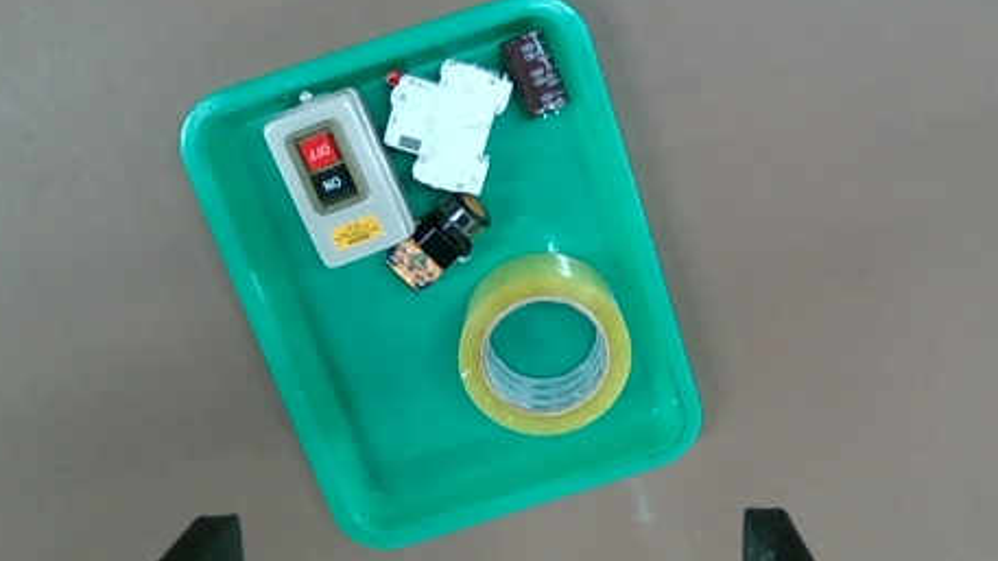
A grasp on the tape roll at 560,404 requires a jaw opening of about 107 millimeters.
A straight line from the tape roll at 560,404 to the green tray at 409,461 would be 128 millimeters long.
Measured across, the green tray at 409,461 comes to 262 millimeters.
